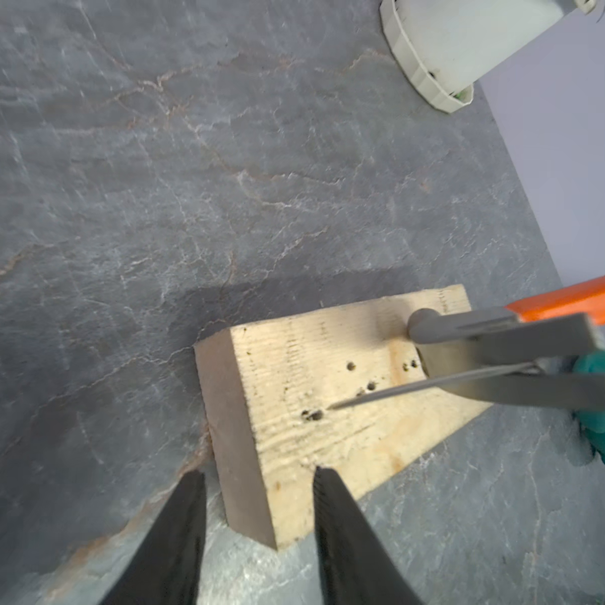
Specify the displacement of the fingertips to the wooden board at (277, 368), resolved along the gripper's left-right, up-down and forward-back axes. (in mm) 10 mm to the right / 0 mm up / 51 mm forward
